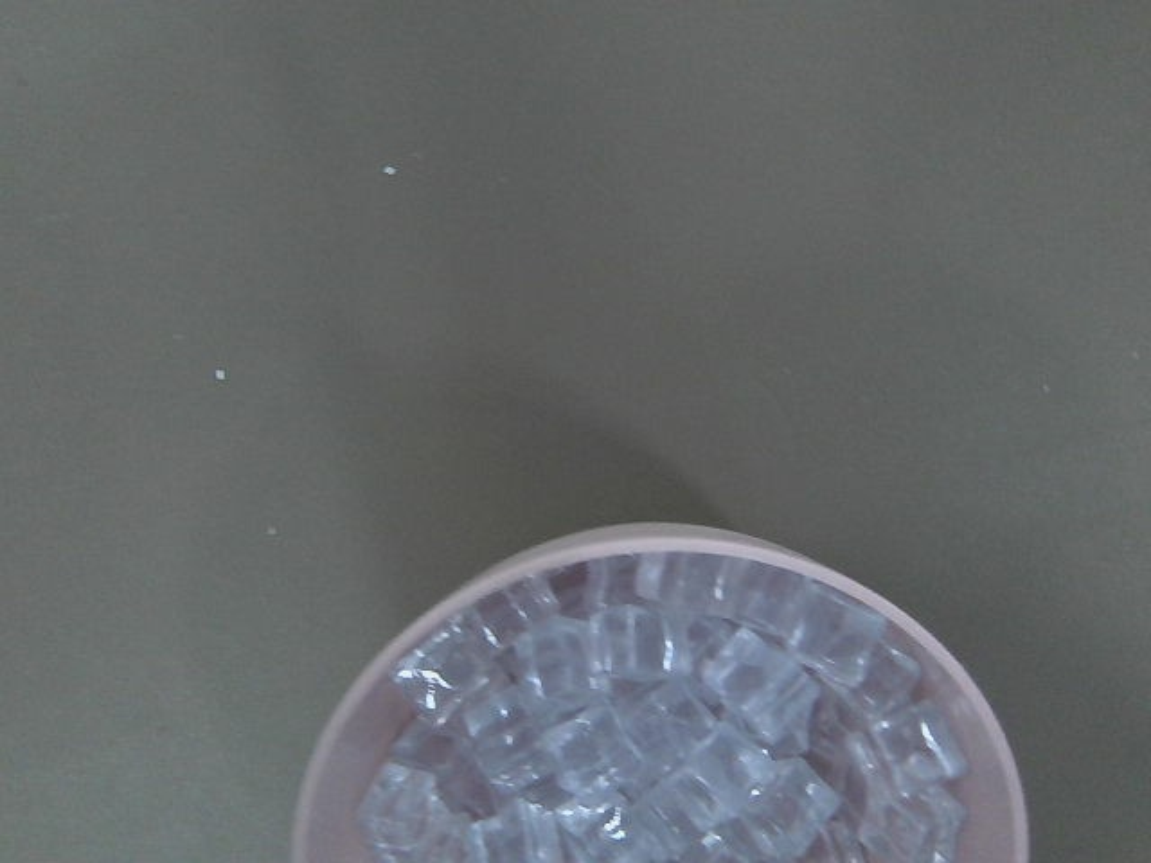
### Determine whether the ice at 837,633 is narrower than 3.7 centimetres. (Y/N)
Y

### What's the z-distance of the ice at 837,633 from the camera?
Roughly 24.4 centimetres.

